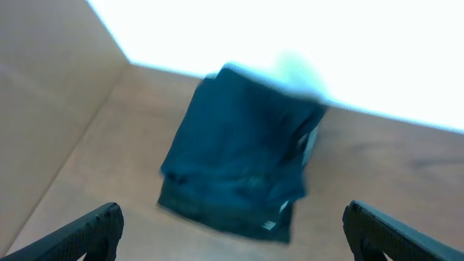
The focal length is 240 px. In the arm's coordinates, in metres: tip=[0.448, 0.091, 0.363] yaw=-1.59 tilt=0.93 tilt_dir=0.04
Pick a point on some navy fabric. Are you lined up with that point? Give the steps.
Navy fabric: pixel (233, 167)
Spot straight below the gripper: (249, 241)
Error right in the image ~ -0.024 m
Error up in the image ~ 0.115 m
Image right, in the arm's axes = (cos(yaw), sin(yaw)) = (cos(-1.59), sin(-1.59)) = (-0.019, -1.000)
Image up, in the arm's axes = (-sin(yaw), cos(yaw)) = (1.000, -0.019)
Move = error right * image right + error up * image up = -0.024 * (-0.019, -1.000) + 0.115 * (1.000, -0.019) = (0.115, 0.022) m
Goal = tip + move = (0.448, 0.091) + (0.115, 0.022) = (0.563, 0.113) m
Length of the move = sqrt(0.115**2 + 0.022**2) = 0.117 m
Lined up (within 0.02 m)? 0.117 >= 0.02, so no
